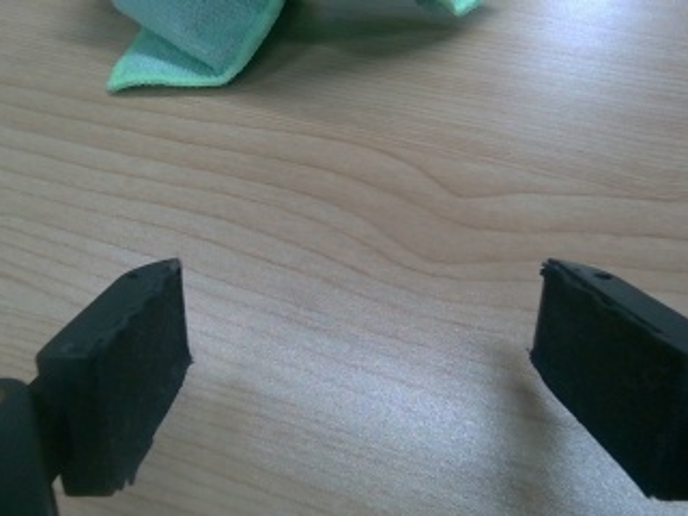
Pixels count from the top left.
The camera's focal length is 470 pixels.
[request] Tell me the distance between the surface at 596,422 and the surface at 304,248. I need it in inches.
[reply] distance from the surface at 596,422 to the surface at 304,248 is roughly 3.2 inches
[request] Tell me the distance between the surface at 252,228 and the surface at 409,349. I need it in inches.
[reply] distance from the surface at 252,228 to the surface at 409,349 is roughly 2.3 inches
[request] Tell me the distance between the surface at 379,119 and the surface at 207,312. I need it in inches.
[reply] distance from the surface at 379,119 to the surface at 207,312 is roughly 3.4 inches
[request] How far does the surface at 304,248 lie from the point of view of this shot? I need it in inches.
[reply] In camera coordinates, the surface at 304,248 has a depth of 5.3 inches.
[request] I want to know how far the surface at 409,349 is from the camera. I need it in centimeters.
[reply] The depth of the surface at 409,349 is 11.6 centimeters.
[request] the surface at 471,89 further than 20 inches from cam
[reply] No.
